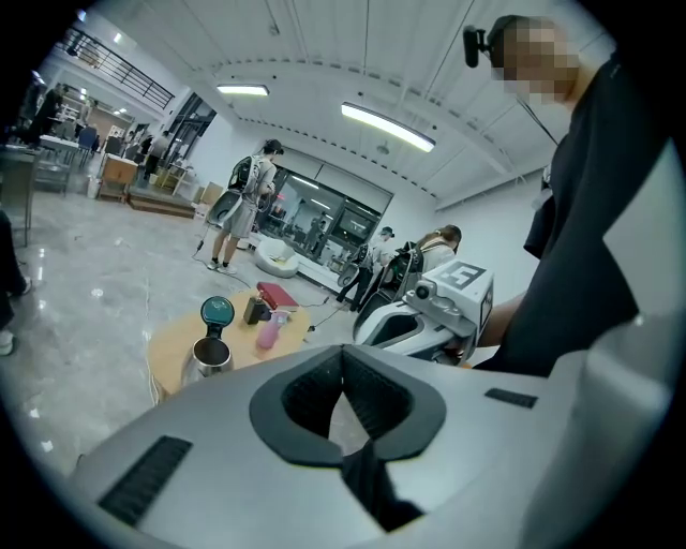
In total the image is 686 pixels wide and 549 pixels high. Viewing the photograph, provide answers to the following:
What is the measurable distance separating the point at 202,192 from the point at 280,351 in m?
4.95

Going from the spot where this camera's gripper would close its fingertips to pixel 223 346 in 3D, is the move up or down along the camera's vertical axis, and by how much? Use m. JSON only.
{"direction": "down", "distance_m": 0.152}

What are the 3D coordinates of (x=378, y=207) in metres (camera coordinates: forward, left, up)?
(3.481, -0.846, 1.431)

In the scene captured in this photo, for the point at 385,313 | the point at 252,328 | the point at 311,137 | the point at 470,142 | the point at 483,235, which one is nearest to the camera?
the point at 385,313

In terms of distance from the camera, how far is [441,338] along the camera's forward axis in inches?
5.38

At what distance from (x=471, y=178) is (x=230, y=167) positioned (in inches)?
203.71

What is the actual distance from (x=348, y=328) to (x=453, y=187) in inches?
120.65

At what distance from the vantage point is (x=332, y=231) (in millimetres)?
3722

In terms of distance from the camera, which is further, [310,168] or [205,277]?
[310,168]

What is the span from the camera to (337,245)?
3.77 metres

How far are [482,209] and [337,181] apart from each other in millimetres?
2952

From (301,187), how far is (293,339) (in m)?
3.76

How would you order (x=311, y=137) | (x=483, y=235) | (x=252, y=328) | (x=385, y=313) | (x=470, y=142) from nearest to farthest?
(x=385, y=313) → (x=252, y=328) → (x=470, y=142) → (x=483, y=235) → (x=311, y=137)

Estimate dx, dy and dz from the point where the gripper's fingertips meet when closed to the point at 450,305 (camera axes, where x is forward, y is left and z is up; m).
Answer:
(0.047, -0.112, 0.015)

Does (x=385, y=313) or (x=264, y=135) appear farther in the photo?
(x=264, y=135)

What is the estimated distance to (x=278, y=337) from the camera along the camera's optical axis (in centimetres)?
78.1

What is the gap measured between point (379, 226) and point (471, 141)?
231.8cm

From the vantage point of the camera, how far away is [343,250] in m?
3.77

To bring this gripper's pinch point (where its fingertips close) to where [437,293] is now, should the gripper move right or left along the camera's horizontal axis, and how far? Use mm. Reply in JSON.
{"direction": "right", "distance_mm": 108}

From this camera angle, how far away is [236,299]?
86.1 centimetres

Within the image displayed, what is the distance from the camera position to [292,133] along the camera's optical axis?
3114 millimetres

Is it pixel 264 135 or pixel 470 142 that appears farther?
pixel 264 135

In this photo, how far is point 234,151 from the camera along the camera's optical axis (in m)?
3.18

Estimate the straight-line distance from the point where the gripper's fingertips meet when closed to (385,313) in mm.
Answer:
93

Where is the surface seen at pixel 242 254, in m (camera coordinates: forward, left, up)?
(2.874, 1.934, 0.308)

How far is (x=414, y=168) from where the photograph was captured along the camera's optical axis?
259.5cm

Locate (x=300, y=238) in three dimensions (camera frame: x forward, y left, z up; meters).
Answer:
(3.840, 1.000, 0.779)
